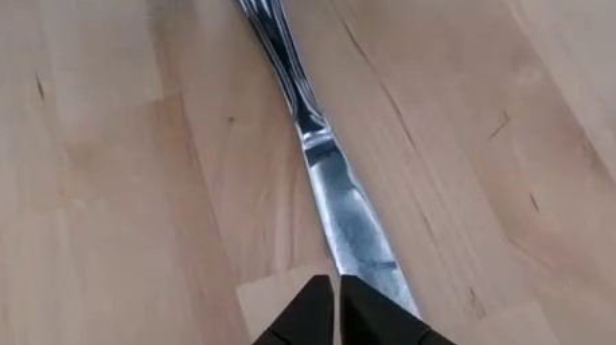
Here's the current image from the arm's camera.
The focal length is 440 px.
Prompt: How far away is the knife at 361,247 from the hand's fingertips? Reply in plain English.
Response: Close to 3.9 centimetres.

